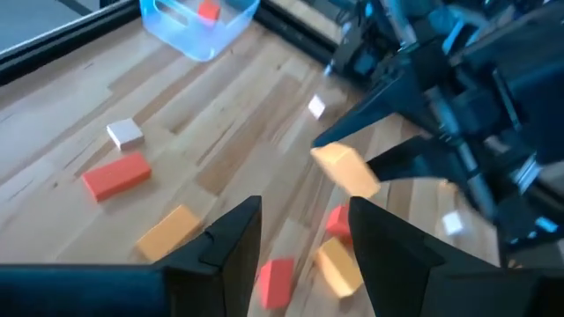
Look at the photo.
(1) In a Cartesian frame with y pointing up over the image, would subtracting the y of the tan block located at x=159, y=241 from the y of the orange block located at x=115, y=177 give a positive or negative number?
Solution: positive
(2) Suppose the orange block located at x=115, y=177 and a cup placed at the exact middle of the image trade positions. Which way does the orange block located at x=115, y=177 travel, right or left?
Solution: right
